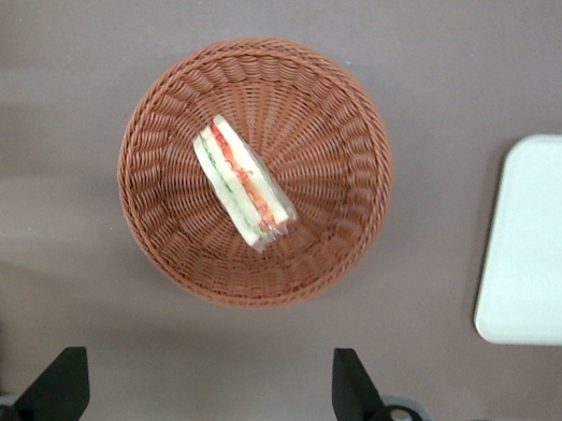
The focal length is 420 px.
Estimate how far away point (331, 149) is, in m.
0.476
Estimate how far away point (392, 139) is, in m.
0.485
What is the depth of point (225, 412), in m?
0.593
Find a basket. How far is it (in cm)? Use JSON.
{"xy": [298, 107], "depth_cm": 46.5}
